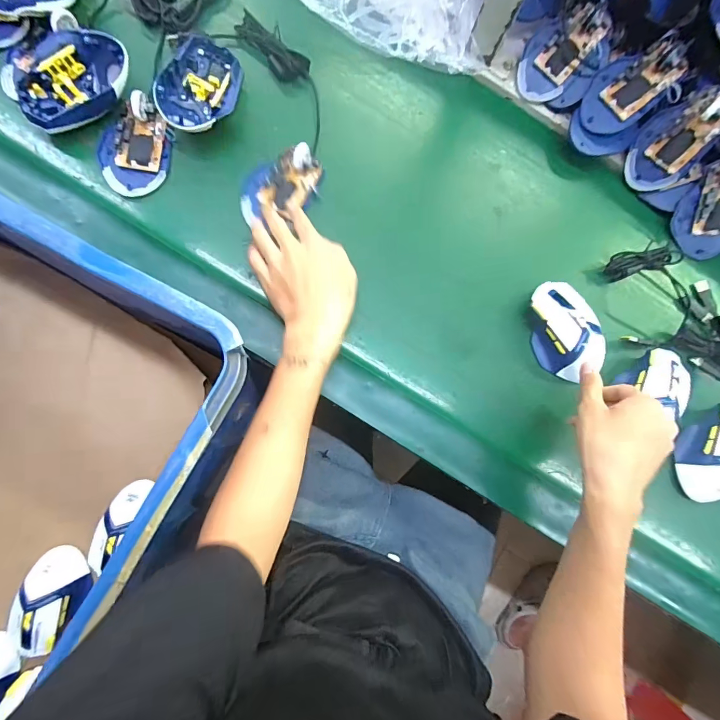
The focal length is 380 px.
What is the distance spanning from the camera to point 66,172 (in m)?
0.418

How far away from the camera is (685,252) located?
49.6 centimetres

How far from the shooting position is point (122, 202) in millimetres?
422

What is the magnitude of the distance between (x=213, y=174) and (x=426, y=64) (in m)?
0.296

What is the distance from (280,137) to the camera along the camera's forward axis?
1.507ft

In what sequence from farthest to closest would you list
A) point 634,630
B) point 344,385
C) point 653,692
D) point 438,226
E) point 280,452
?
point 634,630 > point 653,692 > point 438,226 > point 344,385 > point 280,452

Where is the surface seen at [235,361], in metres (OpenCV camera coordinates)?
(-0.119, 0.002, 0.367)

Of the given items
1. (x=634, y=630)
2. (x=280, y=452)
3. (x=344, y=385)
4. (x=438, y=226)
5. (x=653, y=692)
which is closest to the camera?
(x=280, y=452)

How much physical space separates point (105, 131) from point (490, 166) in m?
0.445

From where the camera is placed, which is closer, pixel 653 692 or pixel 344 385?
pixel 344 385

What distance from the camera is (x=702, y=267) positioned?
495mm

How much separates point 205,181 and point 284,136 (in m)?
0.108

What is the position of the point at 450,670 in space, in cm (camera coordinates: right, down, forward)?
(9.6, 32.8, 39.9)

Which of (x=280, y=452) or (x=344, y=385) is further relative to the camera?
(x=344, y=385)

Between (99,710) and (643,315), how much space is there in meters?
0.608

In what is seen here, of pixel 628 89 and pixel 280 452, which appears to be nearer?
pixel 280 452

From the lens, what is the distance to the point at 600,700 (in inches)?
12.72

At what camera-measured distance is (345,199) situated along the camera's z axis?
1.506 feet

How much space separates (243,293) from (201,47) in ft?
0.904

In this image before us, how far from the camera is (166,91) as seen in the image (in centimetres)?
40.9

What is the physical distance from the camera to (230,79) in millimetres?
430

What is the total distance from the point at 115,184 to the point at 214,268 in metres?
0.142

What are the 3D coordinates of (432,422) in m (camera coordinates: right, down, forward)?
(0.081, 0.070, 0.426)
